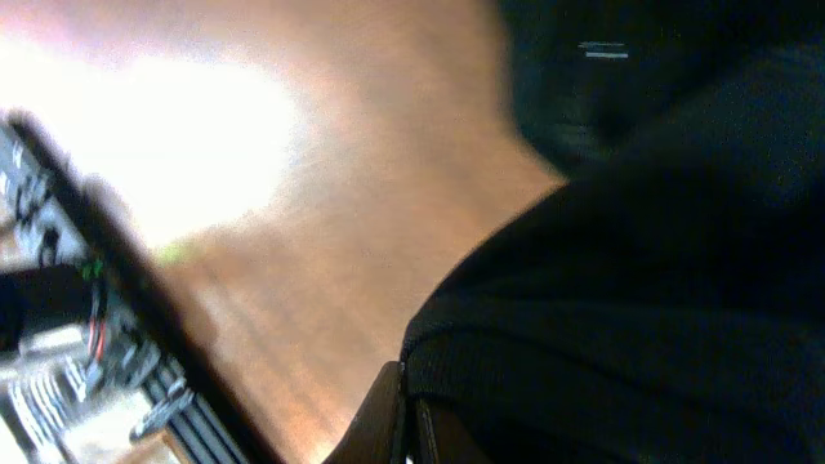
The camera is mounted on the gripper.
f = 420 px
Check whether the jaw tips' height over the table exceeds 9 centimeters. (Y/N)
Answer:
Y.
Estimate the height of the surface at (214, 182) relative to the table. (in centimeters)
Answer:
0.0
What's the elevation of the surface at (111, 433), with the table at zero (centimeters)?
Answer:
2.3
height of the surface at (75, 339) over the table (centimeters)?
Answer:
3.5
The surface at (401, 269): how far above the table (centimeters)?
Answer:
0.0
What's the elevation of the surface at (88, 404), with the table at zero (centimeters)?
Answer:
2.5
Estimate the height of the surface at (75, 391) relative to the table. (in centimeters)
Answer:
2.8
